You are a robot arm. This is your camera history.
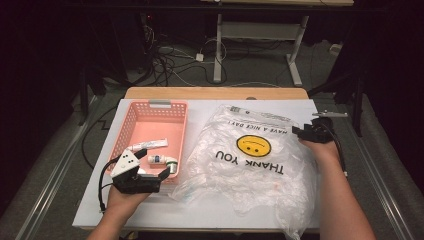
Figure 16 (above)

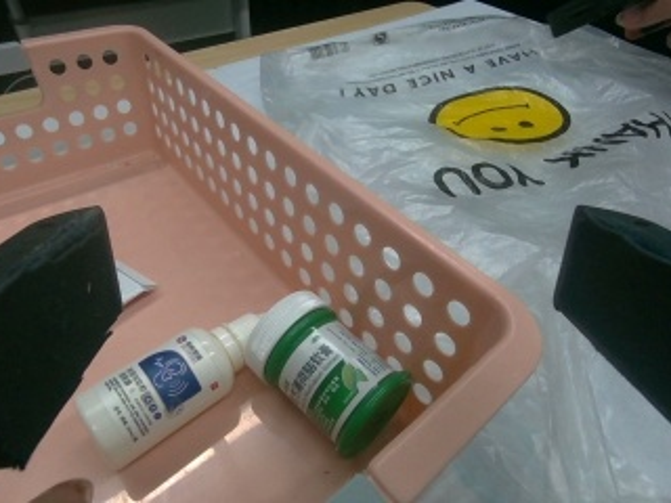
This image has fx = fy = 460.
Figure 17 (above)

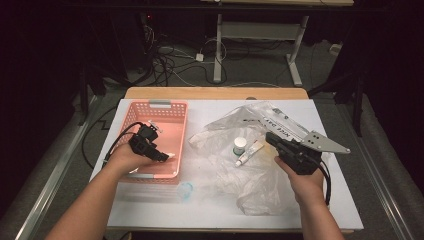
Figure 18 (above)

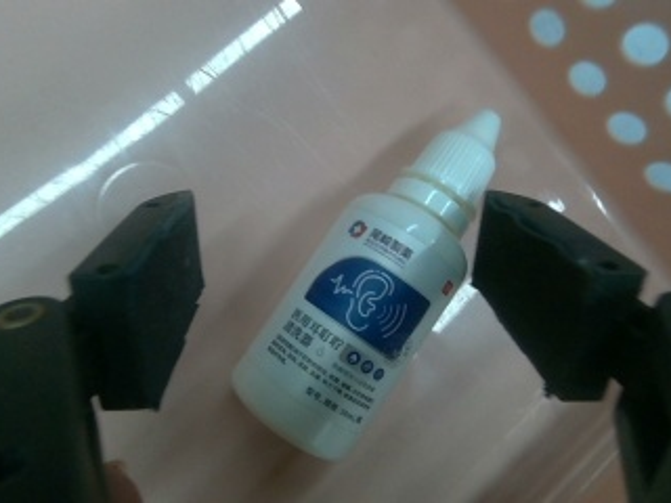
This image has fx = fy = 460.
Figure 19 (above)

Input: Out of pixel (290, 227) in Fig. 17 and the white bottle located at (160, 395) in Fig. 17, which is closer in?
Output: The white bottle located at (160, 395) in Fig. 17 is in front.
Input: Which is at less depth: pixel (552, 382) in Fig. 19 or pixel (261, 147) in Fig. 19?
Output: Pixel (552, 382) in Fig. 19 is nearer the lens.
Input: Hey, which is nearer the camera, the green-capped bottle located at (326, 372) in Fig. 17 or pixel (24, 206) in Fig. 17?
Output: the green-capped bottle located at (326, 372) in Fig. 17
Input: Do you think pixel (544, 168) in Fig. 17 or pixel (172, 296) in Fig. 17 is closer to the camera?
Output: Pixel (172, 296) in Fig. 17, I think.
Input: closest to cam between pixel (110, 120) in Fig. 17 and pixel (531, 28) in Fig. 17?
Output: The closer one is pixel (110, 120) in Fig. 17.
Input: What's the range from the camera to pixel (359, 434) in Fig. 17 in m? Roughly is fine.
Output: Pixel (359, 434) in Fig. 17 sits about 0.16 m away.
